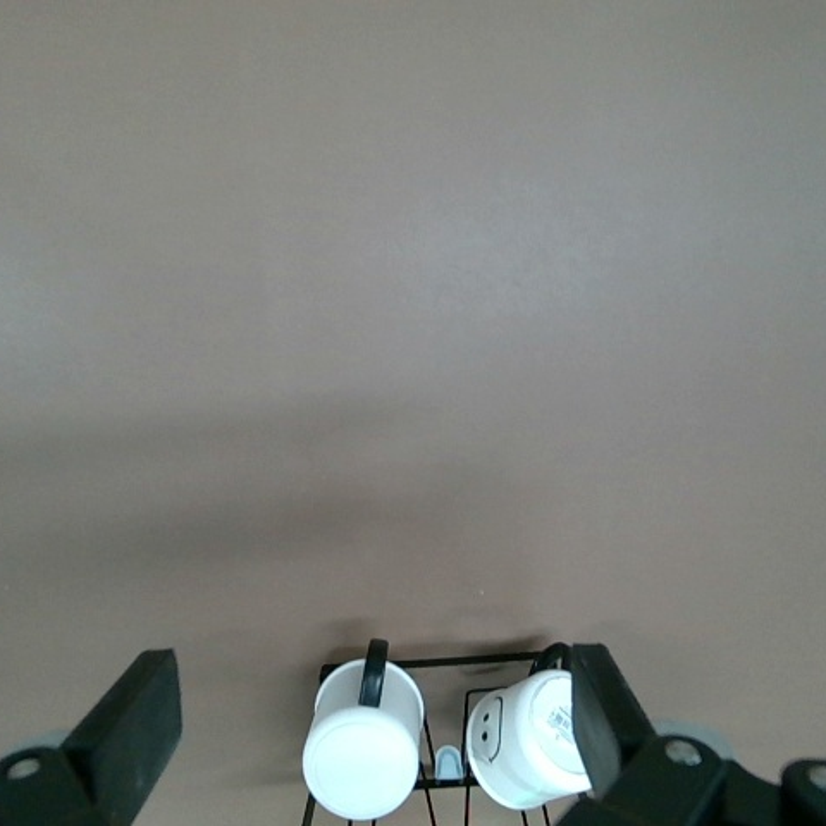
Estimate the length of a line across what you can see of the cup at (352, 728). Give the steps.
Physical size ≈ 8.1 cm
Edges: (312, 725), (419, 735)
Apparent size = sqrt((419 - 312)^2 + (735 - 725)^2) = 107 px
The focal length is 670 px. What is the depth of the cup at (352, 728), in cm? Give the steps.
Depth = focal length * physical size / apparent size = 670 * 8.1 / 107 = 50.7 cm
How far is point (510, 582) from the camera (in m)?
0.63
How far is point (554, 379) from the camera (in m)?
0.60
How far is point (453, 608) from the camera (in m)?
0.63
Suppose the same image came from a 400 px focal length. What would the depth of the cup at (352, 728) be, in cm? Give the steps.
Depth = focal length * physical size / apparent size = 400 * 8.1 / 107 = 30.3 cm
